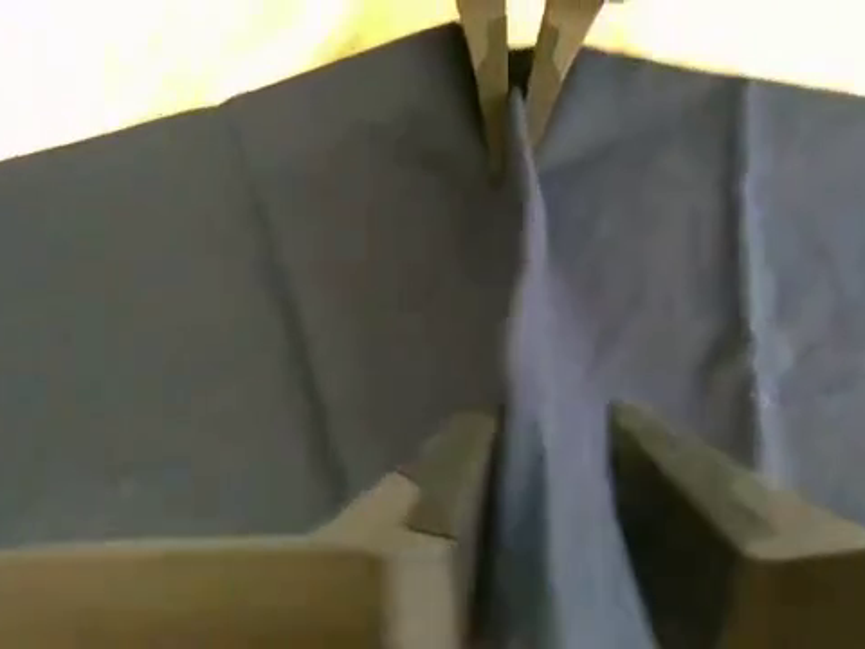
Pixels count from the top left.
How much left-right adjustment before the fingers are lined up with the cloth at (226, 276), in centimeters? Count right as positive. -10.2
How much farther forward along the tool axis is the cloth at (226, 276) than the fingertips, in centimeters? 8.6
